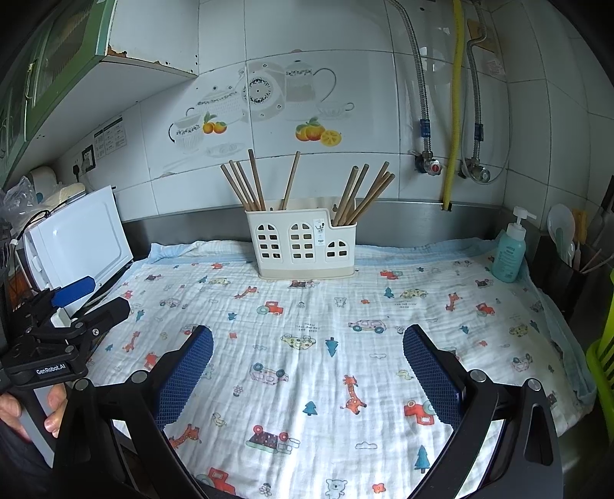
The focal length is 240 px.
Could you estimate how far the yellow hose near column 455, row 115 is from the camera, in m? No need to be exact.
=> Approx. 0.36 m.
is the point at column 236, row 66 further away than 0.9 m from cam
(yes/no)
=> No.
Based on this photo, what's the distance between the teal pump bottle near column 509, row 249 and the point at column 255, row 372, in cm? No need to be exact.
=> Approx. 52 cm.
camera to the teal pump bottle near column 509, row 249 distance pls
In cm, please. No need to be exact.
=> Approx. 35 cm.
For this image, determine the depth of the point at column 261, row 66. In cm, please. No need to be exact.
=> Approx. 39 cm.
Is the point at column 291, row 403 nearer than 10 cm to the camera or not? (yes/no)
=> No.
